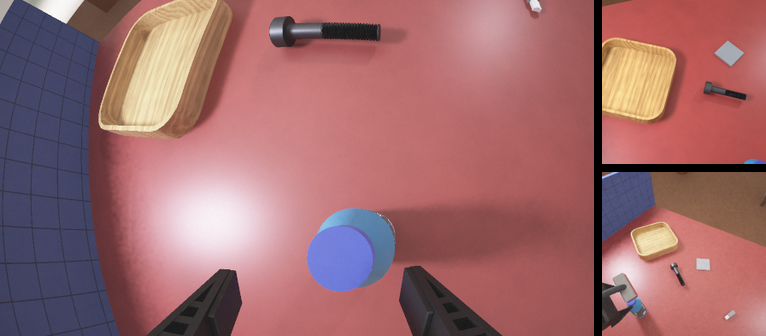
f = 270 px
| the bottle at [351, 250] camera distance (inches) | 4.4 |
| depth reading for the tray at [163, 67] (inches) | 15.4 |
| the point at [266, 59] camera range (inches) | 12.5 |
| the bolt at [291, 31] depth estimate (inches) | 11.0 |
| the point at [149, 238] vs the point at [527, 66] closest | point at [527, 66] |
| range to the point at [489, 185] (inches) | 8.1 |
